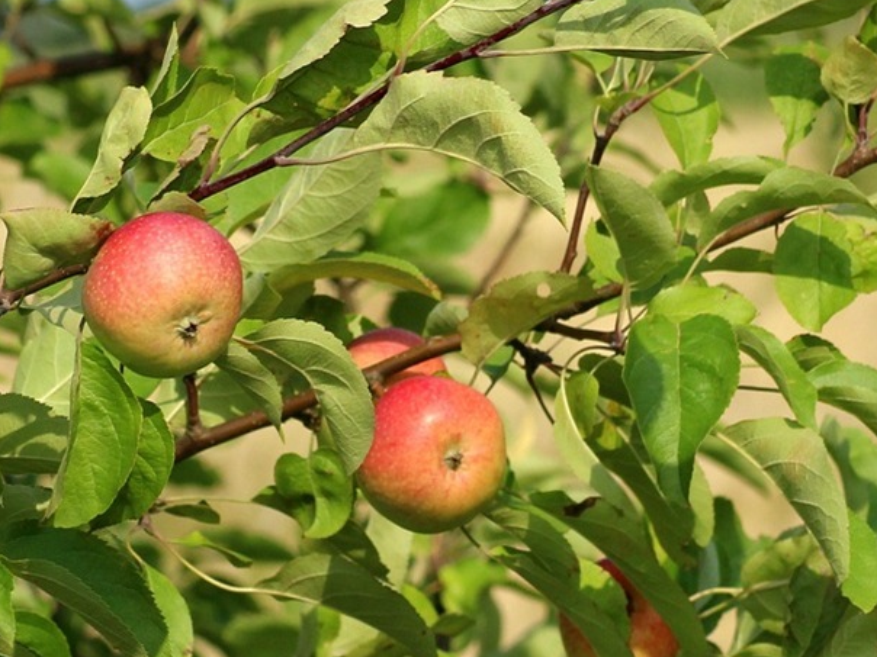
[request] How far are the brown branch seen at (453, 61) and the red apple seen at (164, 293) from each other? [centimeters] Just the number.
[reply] 14.9
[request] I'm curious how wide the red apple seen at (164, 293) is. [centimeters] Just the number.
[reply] 6.0
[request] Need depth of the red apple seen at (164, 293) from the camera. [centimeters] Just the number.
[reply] 97.0
